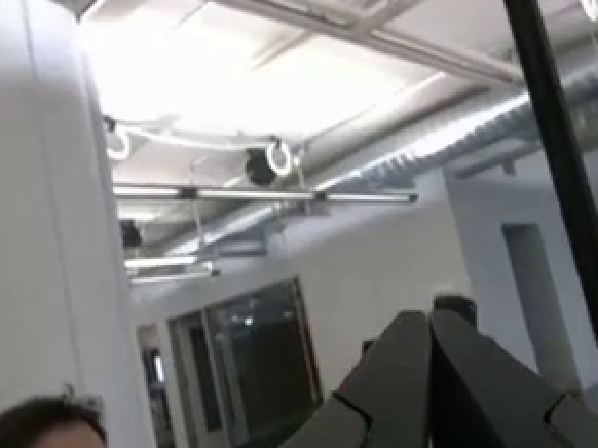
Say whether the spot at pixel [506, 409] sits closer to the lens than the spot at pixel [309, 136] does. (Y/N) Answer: Y
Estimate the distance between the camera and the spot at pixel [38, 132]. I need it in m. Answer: 2.98
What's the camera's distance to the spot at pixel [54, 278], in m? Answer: 2.85
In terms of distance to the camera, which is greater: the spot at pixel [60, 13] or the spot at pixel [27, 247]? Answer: spot at pixel [60, 13]
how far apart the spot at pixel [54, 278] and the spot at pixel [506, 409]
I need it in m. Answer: 2.96
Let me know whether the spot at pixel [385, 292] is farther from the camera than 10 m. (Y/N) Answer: N
